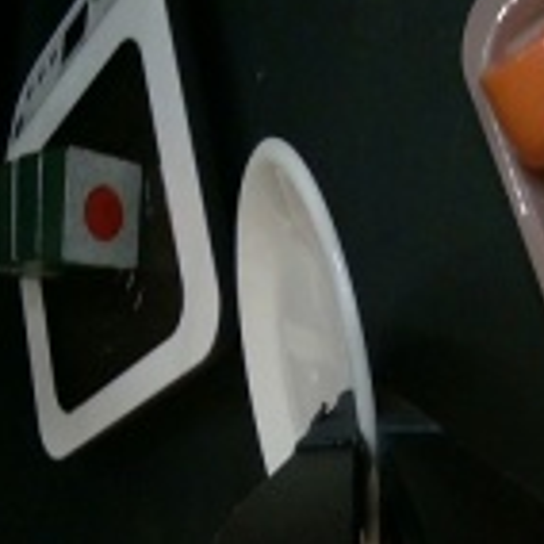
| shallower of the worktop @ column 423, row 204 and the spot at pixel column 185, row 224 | worktop @ column 423, row 204 |
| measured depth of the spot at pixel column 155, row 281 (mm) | 284 |
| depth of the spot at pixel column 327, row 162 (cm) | 26 |
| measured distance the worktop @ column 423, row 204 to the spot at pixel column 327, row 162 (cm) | 5 |
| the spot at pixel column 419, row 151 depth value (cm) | 23 |
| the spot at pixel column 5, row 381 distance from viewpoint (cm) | 46 |
